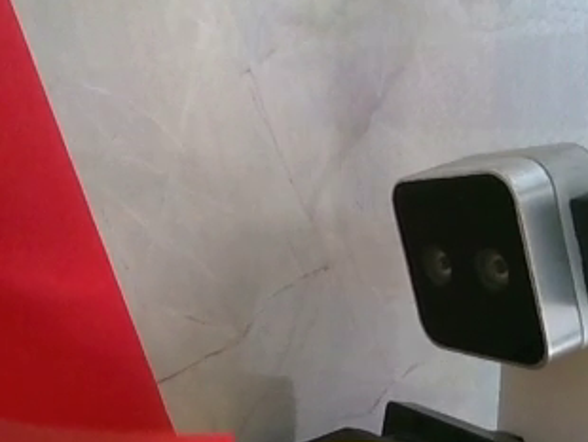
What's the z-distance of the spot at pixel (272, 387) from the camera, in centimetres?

18.0

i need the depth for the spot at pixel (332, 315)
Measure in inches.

8.0

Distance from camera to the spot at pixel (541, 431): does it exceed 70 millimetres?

yep

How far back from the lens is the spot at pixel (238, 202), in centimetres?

16.6

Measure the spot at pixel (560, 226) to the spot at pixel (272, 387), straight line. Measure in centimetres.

7.6

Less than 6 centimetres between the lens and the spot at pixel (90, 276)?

nope

